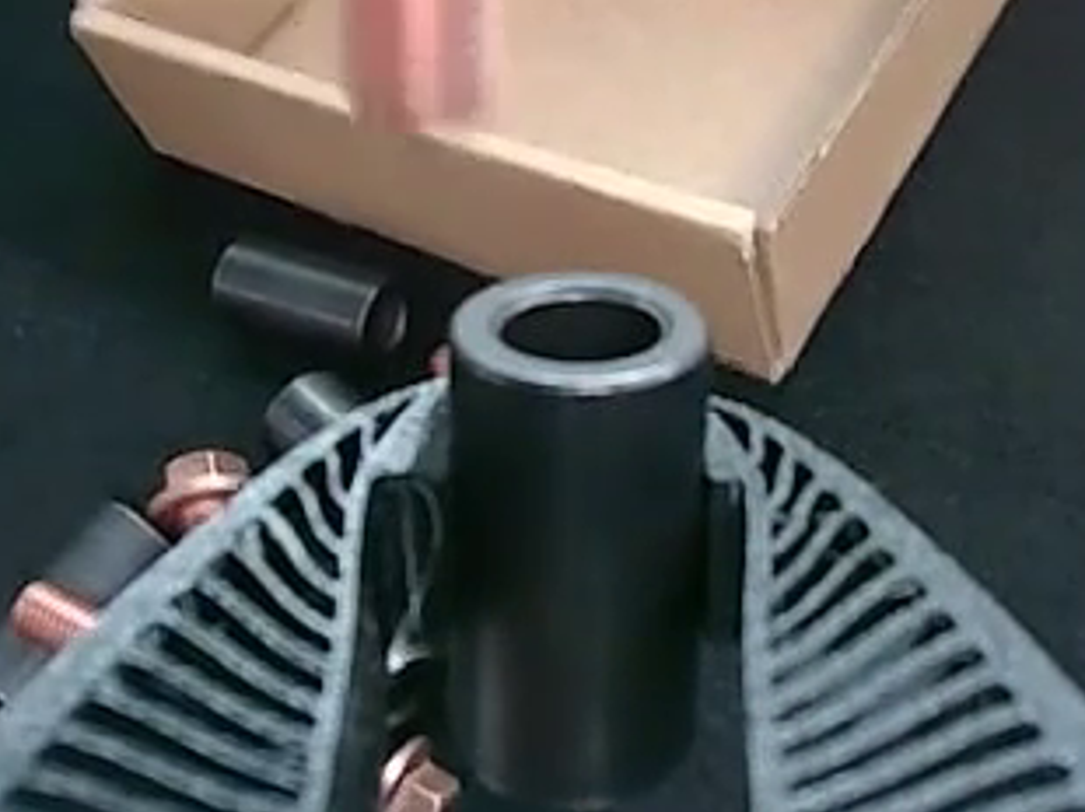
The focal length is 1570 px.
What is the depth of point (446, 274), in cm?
30.8
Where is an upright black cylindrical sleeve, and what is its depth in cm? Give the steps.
Pixel: (568, 575)
Endpoints: (547, 801), (595, 275)
Span in the image = sqrt((595 - 547)**2 + (801 - 275)**2) = 528 px
Physical span ~ 4.2 cm
Depth = focal length * physical span / span in the image = 1570 * 4.2 / 528 = 12.5 cm
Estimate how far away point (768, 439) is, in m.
0.126
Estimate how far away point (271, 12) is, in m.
0.359
